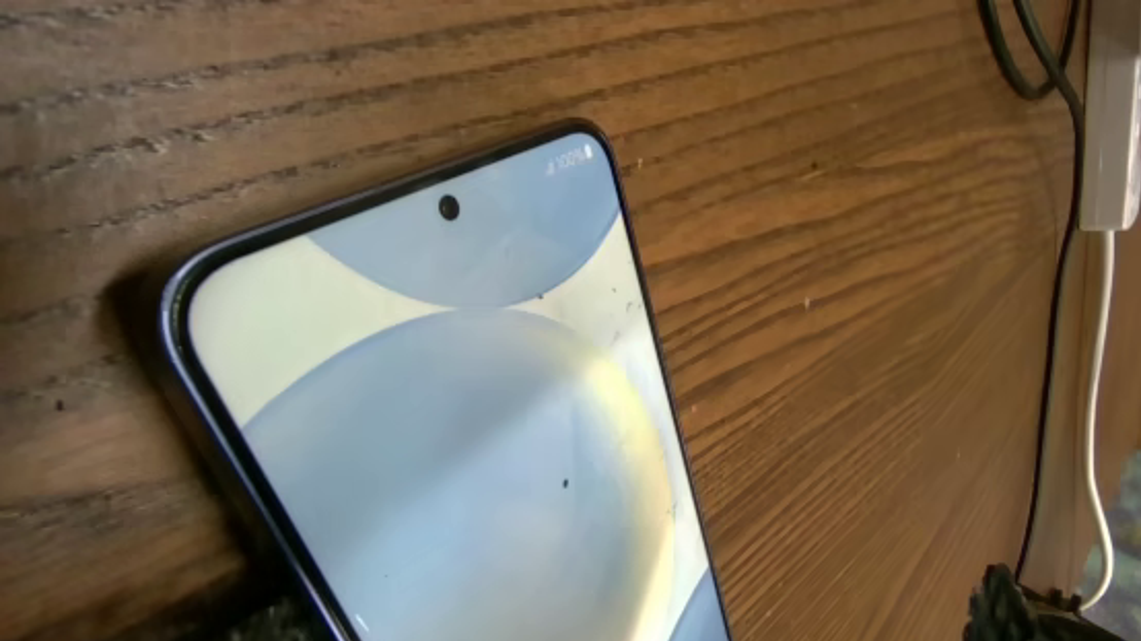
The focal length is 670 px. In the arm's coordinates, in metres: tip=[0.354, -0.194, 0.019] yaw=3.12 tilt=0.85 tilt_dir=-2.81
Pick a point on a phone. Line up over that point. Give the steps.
Phone: pixel (415, 357)
Where the gripper would land: (523, 541)
Error right in the image ≈ -0.018 m
Error up in the image ≈ 0.035 m
Image right, in the arm's axes = (cos(yaw), sin(yaw)) = (cos(3.12), sin(3.12)) = (-1.000, 0.022)
Image up, in the arm's axes = (-sin(yaw), cos(yaw)) = (-0.022, -1.000)
Move = error right × image right + error up × image up = -0.018 × (-1.000, 0.022) + 0.035 × (-0.022, -1.000) = (0.017, -0.035) m
New position = tip + move = (0.354, -0.194) + (0.017, -0.035) = (0.371, -0.229) m
Length of the move = √(0.017² + (-0.035)²) = 0.039 m
Lined up before moving (within 0.02 m)? 0.039 ≥ 0.02, so no
